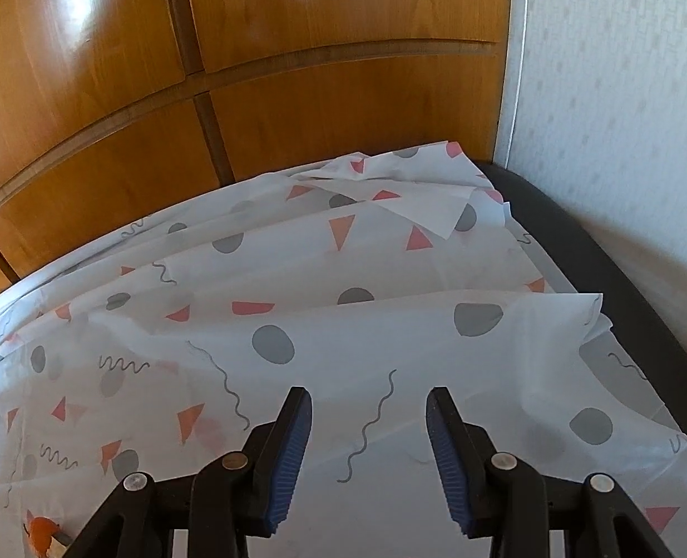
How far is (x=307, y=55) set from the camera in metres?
0.32

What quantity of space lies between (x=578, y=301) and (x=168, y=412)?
1.026 ft

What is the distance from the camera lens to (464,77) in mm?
374

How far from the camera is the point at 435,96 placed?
1.269 ft

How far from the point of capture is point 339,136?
39.4 cm

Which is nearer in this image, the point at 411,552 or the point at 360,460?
the point at 411,552

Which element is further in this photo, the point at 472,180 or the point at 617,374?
the point at 472,180

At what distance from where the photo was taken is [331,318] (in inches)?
8.59

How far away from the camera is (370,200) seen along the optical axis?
0.32m

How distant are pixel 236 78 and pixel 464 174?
26.4cm

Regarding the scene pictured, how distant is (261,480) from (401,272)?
241 mm

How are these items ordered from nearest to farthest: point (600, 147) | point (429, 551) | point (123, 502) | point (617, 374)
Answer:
1. point (123, 502)
2. point (429, 551)
3. point (617, 374)
4. point (600, 147)

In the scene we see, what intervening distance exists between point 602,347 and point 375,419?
20.0 cm

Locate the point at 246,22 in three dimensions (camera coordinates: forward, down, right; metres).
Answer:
(0.269, -0.265, -0.104)

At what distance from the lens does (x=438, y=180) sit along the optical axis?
0.33m

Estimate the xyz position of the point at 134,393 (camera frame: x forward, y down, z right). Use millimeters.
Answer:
(242, 93, -181)

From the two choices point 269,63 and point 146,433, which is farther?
point 269,63

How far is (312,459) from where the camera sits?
0.20m

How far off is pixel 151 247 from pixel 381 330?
288 millimetres

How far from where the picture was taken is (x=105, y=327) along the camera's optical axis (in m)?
0.28

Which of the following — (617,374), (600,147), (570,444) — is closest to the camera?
(570,444)

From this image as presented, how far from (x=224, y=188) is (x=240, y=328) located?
0.22m

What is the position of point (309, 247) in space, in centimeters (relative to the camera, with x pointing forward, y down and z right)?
(30.7, -2.8, -3.1)
